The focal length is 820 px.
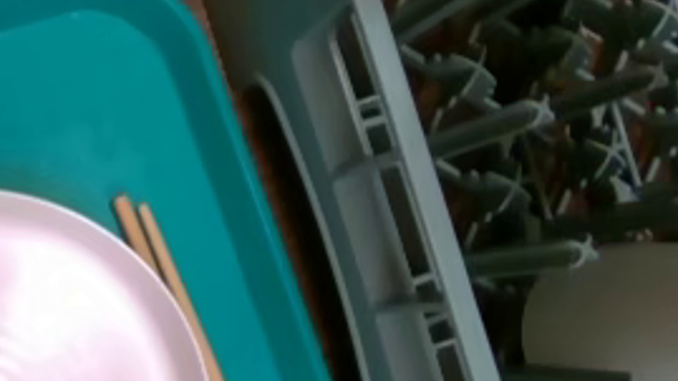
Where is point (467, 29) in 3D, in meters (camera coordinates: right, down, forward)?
(0.055, -0.071, 0.402)

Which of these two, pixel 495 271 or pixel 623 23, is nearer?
pixel 495 271

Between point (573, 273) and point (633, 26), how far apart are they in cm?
13.6

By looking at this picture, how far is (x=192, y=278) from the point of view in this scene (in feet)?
1.114

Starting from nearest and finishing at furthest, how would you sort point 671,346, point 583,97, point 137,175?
1. point 671,346
2. point 137,175
3. point 583,97

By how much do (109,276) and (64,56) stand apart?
9.3 cm

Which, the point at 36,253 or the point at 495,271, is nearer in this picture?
the point at 36,253

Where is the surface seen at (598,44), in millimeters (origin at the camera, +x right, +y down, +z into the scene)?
(119, -68, 436)

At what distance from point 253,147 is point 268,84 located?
3.5 cm

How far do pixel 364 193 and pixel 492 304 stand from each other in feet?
0.367

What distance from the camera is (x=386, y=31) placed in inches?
11.02

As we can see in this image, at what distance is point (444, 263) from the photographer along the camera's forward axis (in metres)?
0.276

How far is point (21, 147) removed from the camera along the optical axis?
31.8cm

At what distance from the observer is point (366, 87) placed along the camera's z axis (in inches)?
12.22

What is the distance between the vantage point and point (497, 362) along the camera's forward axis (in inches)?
15.06

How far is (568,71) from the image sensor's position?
413 millimetres

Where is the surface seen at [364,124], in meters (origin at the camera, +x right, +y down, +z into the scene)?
(0.007, -0.023, 0.308)

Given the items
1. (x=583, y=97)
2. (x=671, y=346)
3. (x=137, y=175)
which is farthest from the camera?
(x=583, y=97)

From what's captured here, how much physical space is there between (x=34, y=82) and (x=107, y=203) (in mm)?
58

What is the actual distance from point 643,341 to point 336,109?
0.448ft

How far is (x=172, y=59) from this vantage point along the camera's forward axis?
0.348 metres

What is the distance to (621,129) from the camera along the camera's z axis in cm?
42.5

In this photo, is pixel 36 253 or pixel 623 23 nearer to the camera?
pixel 36 253
